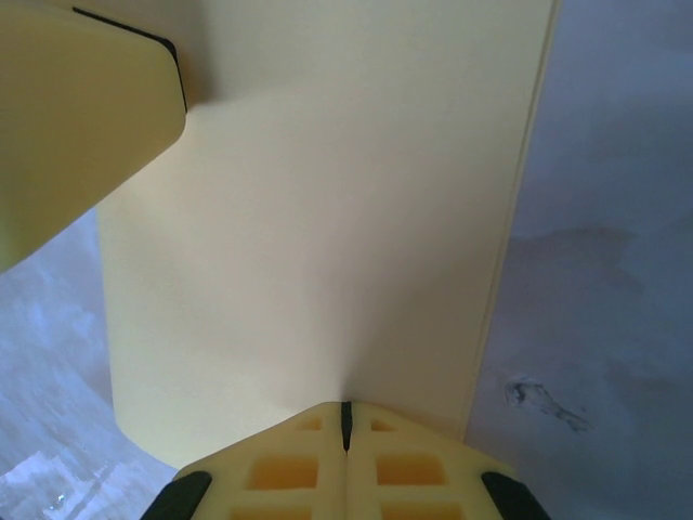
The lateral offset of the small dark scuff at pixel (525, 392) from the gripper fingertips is 30 millimeters to the right.
